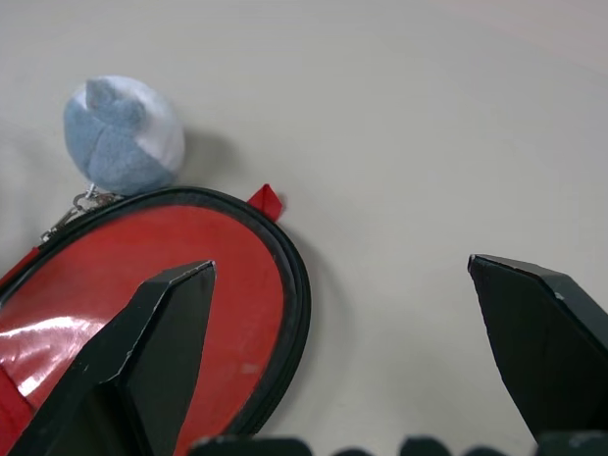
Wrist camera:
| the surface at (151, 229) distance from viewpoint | 0.253 metres |
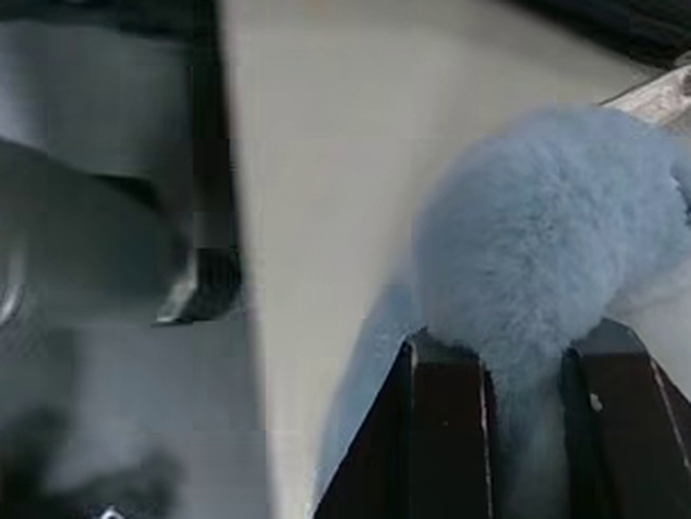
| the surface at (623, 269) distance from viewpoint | 0.093 metres |
